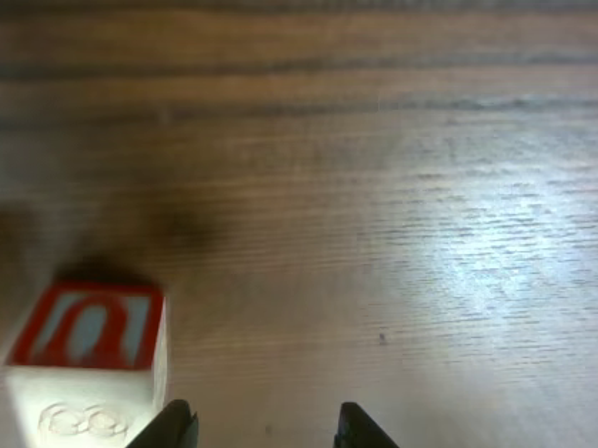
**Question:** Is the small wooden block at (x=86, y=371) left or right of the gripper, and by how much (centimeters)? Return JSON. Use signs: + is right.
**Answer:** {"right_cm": -3.6}

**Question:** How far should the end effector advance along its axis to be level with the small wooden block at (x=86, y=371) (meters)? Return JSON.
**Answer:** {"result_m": 0.006}

